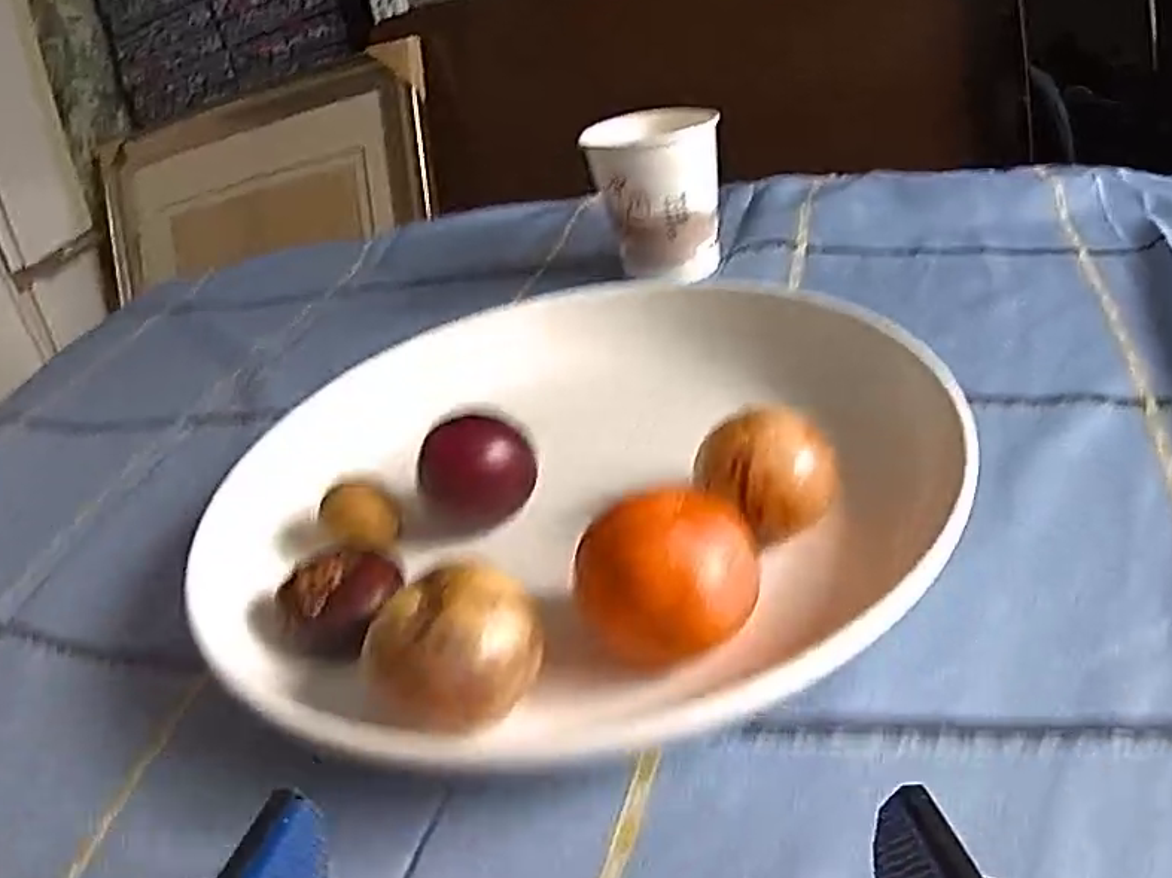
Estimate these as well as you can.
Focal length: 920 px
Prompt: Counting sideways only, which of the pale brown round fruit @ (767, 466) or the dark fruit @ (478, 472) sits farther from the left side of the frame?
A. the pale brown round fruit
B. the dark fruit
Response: A

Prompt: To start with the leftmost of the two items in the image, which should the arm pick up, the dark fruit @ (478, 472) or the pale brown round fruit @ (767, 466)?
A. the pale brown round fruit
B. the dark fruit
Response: B

